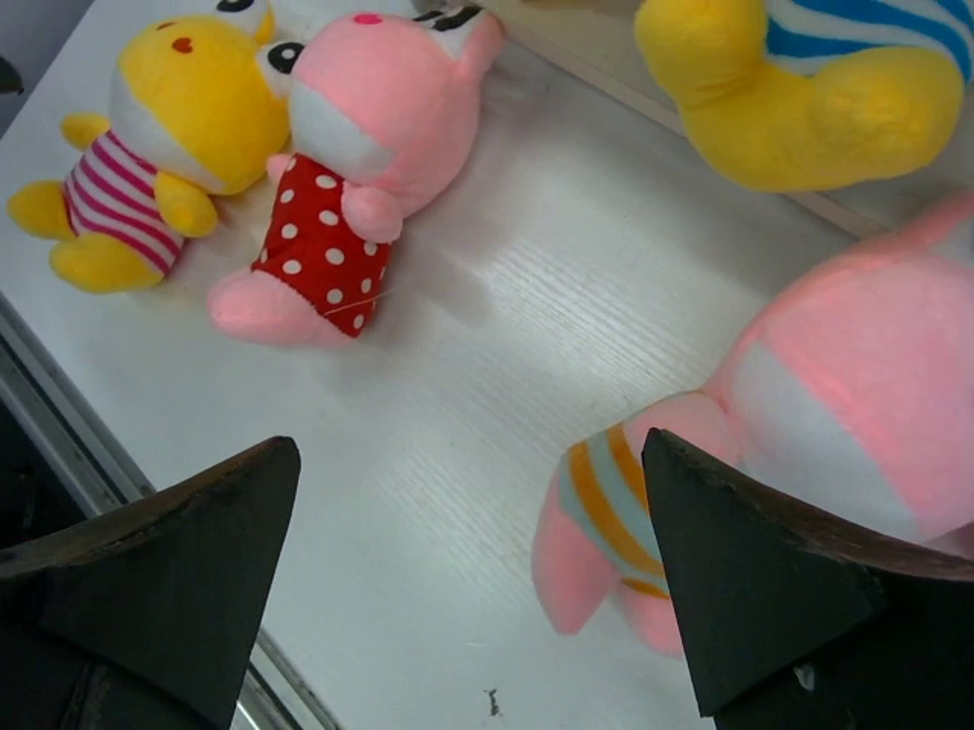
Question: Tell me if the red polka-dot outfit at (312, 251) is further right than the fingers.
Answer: no

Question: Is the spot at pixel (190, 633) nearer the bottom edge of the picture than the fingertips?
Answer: yes

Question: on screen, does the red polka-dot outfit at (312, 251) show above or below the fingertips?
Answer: above

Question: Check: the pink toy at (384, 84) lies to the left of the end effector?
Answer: yes

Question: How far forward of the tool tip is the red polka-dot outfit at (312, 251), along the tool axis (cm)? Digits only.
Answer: 14.1

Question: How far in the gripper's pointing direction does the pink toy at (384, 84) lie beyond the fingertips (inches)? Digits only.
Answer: 7.0

